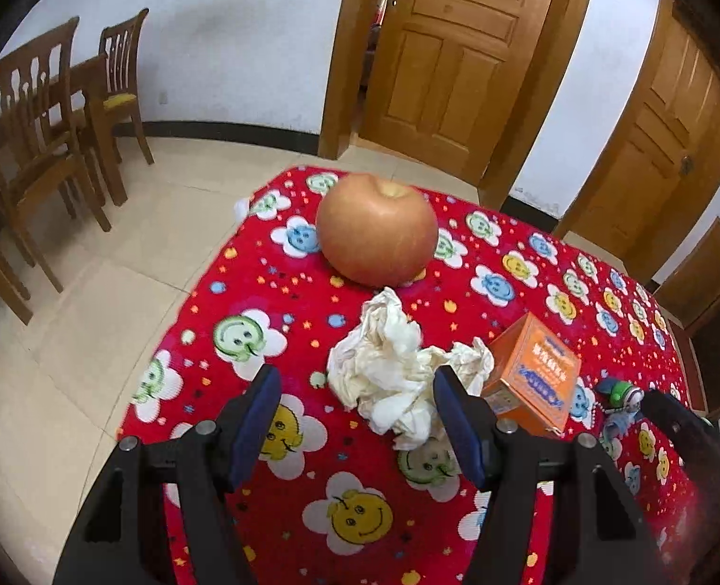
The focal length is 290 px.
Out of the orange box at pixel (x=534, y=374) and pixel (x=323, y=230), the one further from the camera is pixel (x=323, y=230).
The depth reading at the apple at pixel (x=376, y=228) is 15 cm.
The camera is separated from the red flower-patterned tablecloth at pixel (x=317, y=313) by 16 cm.
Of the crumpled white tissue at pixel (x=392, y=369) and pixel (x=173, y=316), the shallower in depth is the crumpled white tissue at pixel (x=392, y=369).
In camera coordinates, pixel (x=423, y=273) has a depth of 20 cm.
